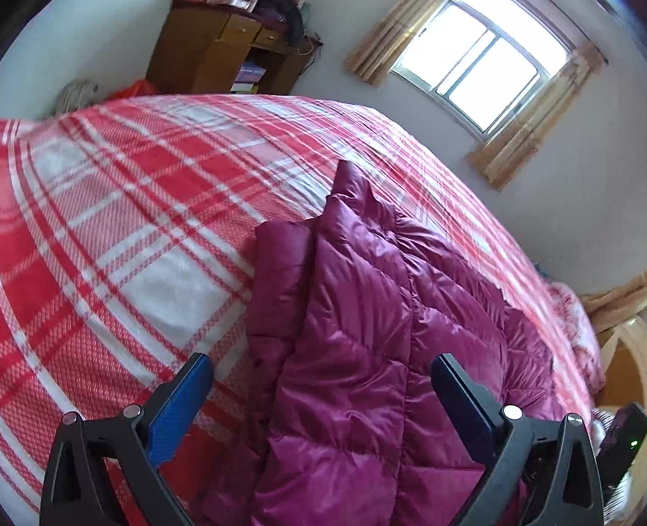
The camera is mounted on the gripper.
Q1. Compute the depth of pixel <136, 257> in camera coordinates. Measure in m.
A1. 0.114

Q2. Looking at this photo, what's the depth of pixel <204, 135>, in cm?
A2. 21.1

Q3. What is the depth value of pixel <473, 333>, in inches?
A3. 6.6

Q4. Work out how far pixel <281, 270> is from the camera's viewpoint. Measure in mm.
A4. 133

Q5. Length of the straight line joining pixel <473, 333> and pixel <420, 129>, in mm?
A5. 2079

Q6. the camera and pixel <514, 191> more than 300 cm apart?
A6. no

